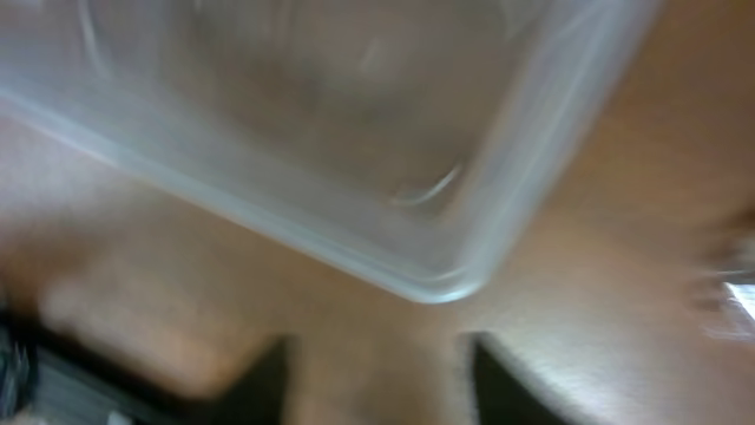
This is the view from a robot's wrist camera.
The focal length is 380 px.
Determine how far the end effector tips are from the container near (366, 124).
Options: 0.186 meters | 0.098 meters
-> 0.186 meters
